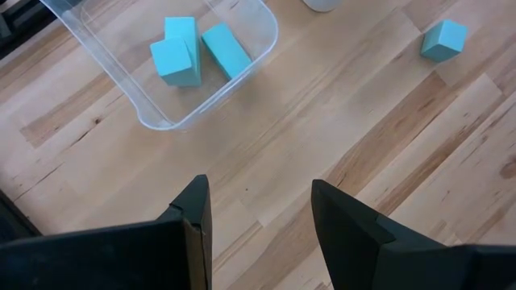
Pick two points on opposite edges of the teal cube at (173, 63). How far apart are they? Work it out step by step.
Real size ≈ 3.1 cm
Edges: (156, 69), (190, 58)
Size in the image = sqrt((190 - 156)^2 + (69 - 58)^2) = 36 px
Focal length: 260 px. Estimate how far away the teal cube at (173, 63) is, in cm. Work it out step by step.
Distance from the camera = focal length * real size / size in the image = 260 * 3.1 / 36 = 22.4 cm
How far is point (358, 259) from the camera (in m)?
0.068
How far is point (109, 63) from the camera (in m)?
0.280
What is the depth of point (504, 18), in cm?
32.8
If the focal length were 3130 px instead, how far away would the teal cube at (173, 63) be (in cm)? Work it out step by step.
Distance from the camera = focal length * real size / size in the image = 3130 * 3.1 / 36 = 269.5 cm
